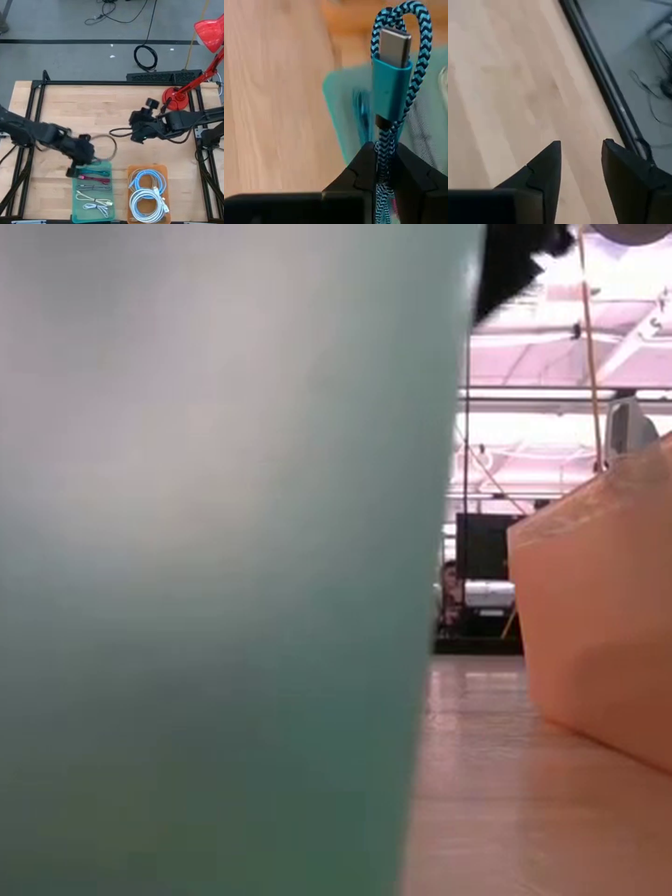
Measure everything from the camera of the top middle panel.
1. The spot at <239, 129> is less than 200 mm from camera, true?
No
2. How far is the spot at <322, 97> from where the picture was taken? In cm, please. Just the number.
28.5
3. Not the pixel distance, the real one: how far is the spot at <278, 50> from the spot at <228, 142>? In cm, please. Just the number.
14.0
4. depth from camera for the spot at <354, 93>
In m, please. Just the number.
0.273
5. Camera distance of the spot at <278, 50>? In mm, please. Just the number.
302
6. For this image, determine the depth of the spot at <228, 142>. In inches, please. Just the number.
10.7
